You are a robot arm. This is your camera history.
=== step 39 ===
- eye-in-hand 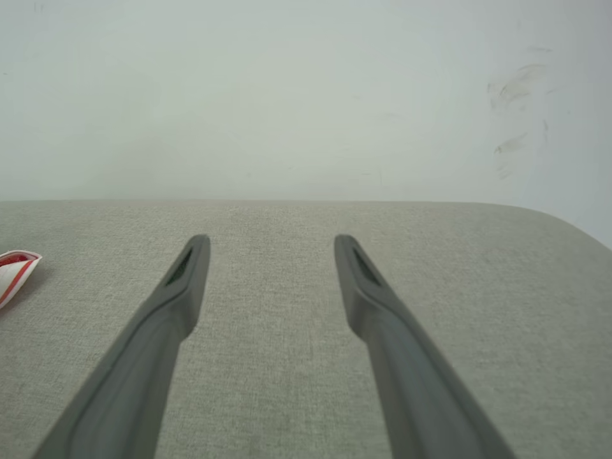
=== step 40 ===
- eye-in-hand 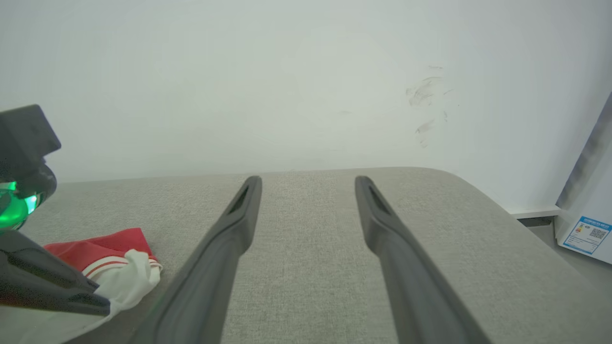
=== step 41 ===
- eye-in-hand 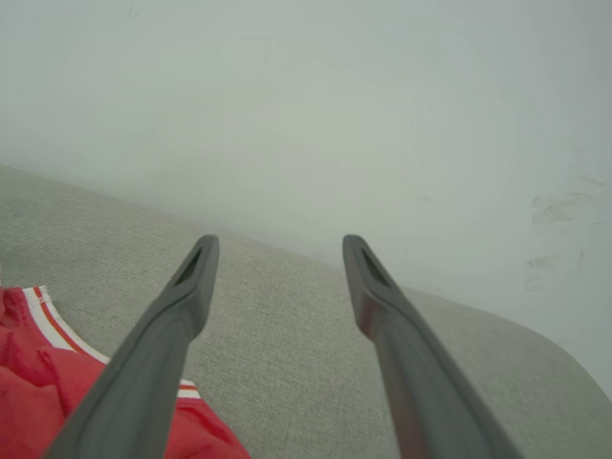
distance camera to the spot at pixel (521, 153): 47.4 centimetres.
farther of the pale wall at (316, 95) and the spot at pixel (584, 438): The pale wall at (316, 95).
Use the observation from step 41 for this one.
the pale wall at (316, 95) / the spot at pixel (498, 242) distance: 38.0 centimetres.
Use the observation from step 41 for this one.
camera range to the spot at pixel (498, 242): 53.3 centimetres.
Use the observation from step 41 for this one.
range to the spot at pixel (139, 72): 51.3 centimetres.
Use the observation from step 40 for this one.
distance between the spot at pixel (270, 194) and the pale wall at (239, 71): 31.6 centimetres.
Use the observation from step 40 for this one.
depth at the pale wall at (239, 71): 52.1 centimetres.
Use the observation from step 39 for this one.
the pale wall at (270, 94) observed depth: 49.2 centimetres.
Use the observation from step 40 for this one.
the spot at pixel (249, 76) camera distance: 52.6 centimetres.
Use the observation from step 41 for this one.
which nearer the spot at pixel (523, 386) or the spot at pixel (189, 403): The spot at pixel (189, 403).
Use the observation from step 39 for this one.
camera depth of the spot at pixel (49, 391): 15.9 centimetres.
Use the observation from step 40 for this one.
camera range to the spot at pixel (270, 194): 36.7 centimetres.
